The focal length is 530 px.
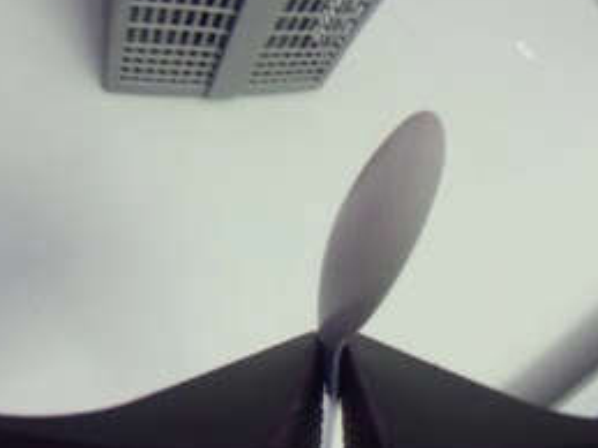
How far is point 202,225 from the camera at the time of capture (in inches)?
11.11

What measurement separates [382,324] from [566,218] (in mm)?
208

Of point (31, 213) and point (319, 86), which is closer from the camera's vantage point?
point (31, 213)

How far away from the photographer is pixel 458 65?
418 millimetres

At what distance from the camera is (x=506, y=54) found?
45.6 centimetres

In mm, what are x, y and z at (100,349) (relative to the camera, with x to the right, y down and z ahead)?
(-97, 61, 237)

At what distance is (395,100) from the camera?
37.2 cm

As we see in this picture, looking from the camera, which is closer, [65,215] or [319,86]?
[65,215]

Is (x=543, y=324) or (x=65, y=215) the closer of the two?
(x=65, y=215)

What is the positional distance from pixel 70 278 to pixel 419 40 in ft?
1.071

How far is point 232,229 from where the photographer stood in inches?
11.32

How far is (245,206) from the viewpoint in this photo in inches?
11.65

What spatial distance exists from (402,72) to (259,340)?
23.6 centimetres

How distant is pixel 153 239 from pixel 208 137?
73 millimetres

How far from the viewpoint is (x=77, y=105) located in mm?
282

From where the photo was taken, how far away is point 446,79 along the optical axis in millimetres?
404

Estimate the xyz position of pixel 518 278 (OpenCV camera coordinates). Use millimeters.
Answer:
(154, 40, 348)
